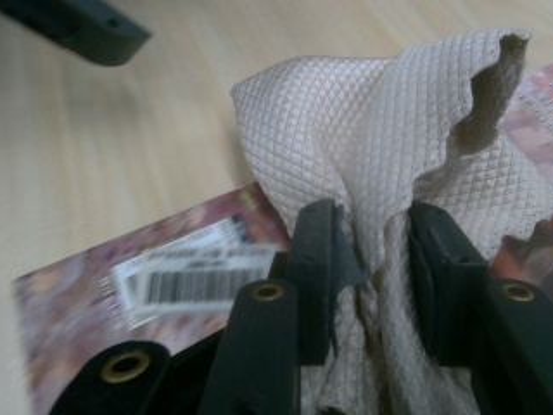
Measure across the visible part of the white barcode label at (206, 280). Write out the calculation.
Physical span ≈ 1.8 cm
Endpoints: (205, 247), (208, 309)
Apparent span = √((208 − 205)² + (309 − 247)²) = 62 px
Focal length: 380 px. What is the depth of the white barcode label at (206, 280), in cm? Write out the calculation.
Distance from the camera = focal length × physical span / apparent span = 380 × 1.8 / 62 = 11.0 cm
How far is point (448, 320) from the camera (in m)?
0.07
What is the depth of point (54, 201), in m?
0.12
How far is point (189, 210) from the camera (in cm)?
11.8
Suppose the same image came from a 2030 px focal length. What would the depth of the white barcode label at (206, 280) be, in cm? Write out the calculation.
Distance from the camera = focal length × physical span / apparent span = 2030 × 1.8 / 62 = 58.9 cm
